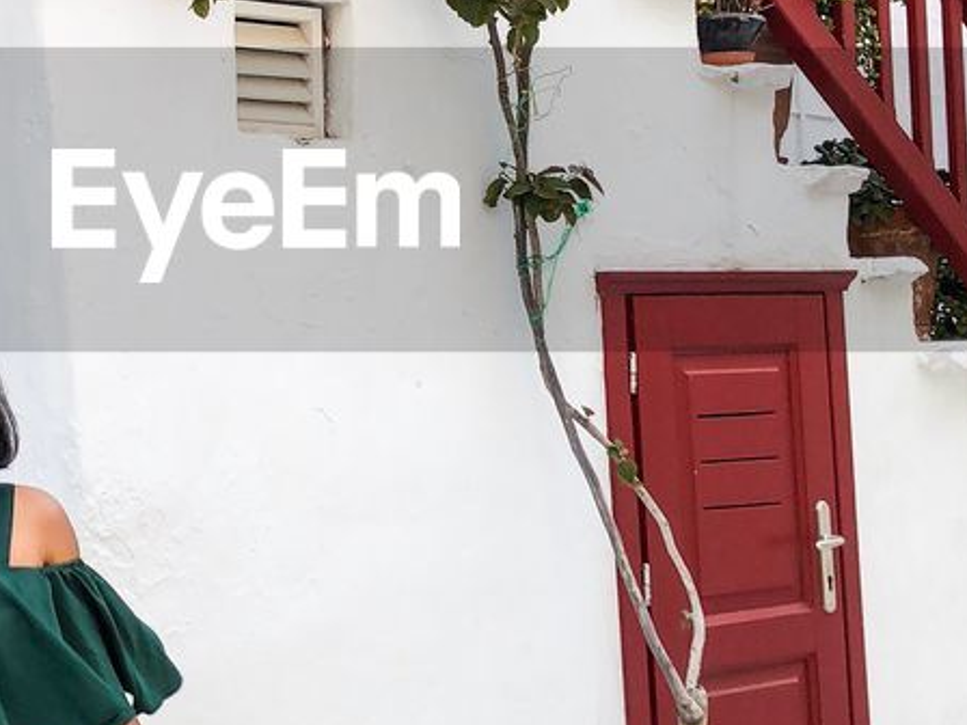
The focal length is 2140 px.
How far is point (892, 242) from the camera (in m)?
5.87
